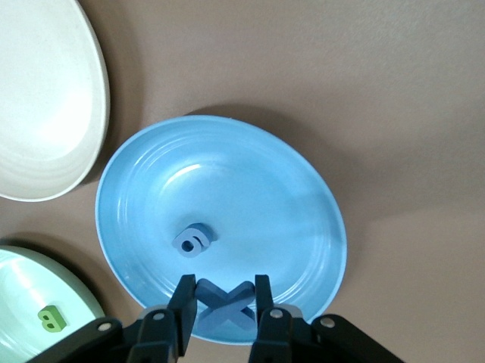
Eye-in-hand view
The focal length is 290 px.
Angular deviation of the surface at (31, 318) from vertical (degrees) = 89
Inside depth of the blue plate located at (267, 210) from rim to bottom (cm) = 2
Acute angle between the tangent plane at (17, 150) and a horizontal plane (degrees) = 9
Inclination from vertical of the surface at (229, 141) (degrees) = 65
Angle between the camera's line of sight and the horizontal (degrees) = 65
